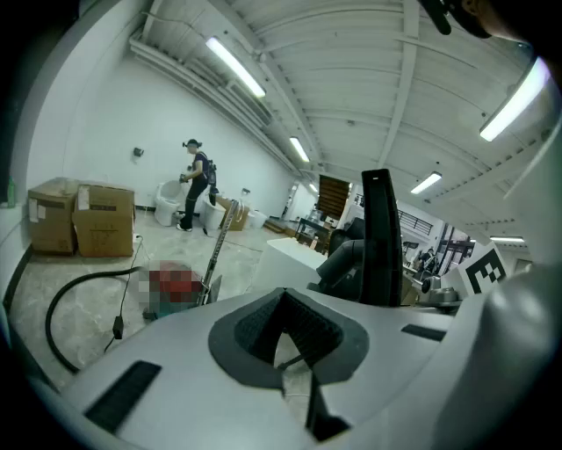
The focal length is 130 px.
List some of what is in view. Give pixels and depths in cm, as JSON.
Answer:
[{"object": "nozzle", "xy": [379, 238], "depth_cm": 14.7}, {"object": "person", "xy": [198, 185], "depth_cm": 194.1}]

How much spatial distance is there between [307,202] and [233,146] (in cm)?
381.1

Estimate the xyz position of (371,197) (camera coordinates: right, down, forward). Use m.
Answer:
(0.131, -0.038, 0.175)

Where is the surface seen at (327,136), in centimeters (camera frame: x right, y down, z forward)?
(104.4, -200.4, 267.3)

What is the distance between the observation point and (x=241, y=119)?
8.254 feet

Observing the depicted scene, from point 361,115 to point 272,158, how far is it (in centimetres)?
314.9

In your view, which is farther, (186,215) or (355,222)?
(186,215)

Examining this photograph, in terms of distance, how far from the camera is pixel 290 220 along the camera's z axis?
585.3cm

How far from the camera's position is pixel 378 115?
4.904 feet

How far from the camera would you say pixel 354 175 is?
394.5cm

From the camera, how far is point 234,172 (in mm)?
3319

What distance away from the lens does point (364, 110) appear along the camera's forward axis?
1.525m

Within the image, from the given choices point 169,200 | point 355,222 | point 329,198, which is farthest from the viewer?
point 329,198

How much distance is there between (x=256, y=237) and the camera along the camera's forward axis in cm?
332.8

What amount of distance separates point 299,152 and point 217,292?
11.815 ft

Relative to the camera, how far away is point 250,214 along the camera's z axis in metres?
3.594

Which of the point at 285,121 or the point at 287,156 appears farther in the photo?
the point at 287,156

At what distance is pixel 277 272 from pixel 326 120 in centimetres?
284.5
